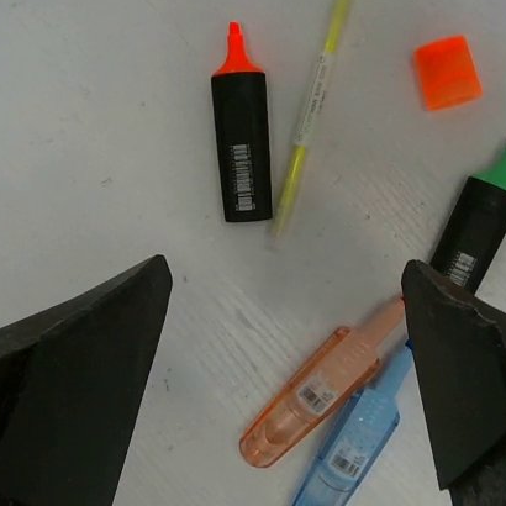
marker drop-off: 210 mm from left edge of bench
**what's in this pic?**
It's a view of a whitish surface with an uncapped orange-tipped black highlighter, a loose orange cap, a thin yellow pen-like stick, a black and green marker, and see-through orange and blue pen-like items, with dark gripper fingers at the sides.

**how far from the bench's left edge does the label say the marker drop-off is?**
The label puts it at 210 mm from the left edge.

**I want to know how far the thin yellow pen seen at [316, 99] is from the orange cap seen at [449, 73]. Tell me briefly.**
About 6.6 cm, straight-line.

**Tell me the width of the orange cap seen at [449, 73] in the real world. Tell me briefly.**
My estimate is 2.7 cm.

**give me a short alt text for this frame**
Colourful markers and pens scattered on a pale surface between two dark gripper fingers.

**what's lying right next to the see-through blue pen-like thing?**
A see-through orange pen-like item with a barcode label is lying right beside it.

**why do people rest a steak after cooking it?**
Resting lets the juices settle back into the meat so less runs out when you cut it.

